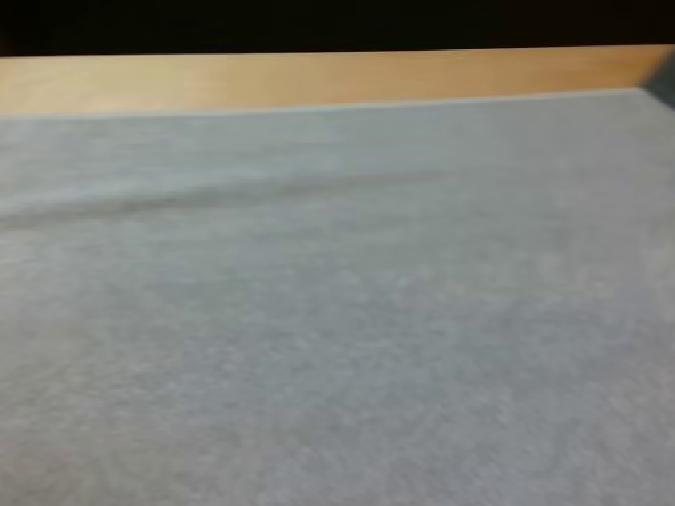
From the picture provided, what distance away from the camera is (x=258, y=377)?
0.415m

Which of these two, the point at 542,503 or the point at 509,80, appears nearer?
the point at 542,503

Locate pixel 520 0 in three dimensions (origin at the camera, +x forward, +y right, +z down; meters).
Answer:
(0.599, 0.135, -0.186)

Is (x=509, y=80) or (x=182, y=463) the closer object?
(x=182, y=463)

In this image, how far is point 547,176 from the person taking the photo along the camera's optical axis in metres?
0.511

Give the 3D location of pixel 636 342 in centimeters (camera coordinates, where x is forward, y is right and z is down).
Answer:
(45.5, 16.9, 5.1)

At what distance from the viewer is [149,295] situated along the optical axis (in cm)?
43.2

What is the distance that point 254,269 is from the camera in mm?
449

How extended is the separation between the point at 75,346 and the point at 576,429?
0.259 metres

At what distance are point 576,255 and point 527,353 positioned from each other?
77mm

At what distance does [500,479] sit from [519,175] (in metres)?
0.197

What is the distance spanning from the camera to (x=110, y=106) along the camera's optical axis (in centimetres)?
49.8

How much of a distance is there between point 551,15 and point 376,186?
8.47 inches

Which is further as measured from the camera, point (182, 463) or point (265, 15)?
point (265, 15)

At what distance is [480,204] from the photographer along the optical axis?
0.492 meters

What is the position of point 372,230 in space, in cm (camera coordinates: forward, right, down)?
(47.3, 2.0, -1.3)

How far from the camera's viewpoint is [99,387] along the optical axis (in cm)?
40.3

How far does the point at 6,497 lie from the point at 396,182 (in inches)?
10.56

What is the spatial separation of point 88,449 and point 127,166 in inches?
6.58

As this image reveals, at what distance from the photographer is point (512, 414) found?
422 millimetres

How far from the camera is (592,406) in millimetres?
430
